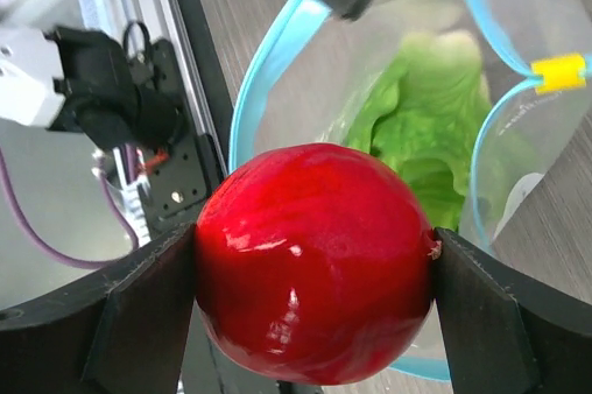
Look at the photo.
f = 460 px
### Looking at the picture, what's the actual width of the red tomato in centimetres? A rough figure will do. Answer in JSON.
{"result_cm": 7}

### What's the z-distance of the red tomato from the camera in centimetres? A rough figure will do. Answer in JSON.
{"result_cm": 11}

